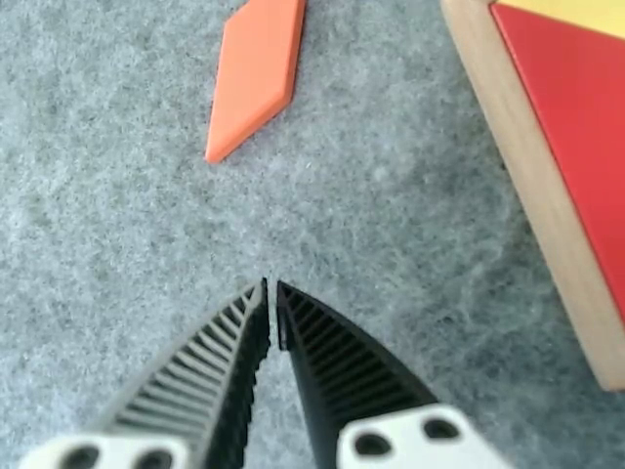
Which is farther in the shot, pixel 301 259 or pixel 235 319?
pixel 301 259

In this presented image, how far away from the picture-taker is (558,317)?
12.4 centimetres

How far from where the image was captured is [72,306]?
0.170m

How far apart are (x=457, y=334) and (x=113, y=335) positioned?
12.2 cm

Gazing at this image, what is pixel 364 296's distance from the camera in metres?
0.139

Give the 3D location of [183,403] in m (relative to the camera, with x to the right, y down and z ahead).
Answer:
(-0.025, 0.032, 0.087)

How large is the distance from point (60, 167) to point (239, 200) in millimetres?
78

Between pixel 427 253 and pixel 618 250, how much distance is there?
4.8 cm

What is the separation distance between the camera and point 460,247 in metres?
0.131

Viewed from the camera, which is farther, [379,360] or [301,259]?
[301,259]

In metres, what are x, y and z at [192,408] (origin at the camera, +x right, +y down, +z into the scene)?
(-0.023, 0.033, 0.086)

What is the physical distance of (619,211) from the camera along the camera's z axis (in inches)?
4.45

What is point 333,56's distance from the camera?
14.4 cm

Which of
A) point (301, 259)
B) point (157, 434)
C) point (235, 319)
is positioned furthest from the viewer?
point (301, 259)

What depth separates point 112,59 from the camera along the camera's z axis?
0.168 meters

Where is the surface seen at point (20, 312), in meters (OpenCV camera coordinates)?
(-0.116, 0.030, 0.177)

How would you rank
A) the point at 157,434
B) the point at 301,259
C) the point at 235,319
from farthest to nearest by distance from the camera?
the point at 301,259 > the point at 235,319 > the point at 157,434

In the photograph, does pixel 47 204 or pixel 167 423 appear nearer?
pixel 167 423

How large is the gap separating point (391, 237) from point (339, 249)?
0.66 inches

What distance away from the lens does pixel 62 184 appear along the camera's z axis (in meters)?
0.172

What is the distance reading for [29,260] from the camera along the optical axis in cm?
17.6

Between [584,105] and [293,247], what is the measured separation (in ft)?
0.300

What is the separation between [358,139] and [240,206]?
0.046m
